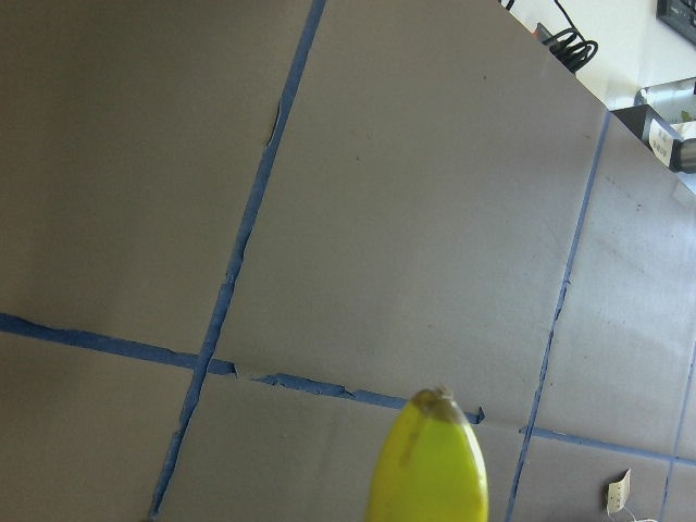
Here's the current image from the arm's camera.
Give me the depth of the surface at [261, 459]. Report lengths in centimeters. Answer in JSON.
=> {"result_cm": 38.0}
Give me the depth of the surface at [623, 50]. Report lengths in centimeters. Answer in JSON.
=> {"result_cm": 81.7}
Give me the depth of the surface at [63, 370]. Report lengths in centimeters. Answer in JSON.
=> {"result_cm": 30.1}
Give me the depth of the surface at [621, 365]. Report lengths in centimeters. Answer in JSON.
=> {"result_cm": 68.2}
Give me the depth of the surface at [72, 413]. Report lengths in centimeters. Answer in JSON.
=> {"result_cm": 30.5}
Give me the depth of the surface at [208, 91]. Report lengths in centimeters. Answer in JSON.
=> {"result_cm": 34.0}
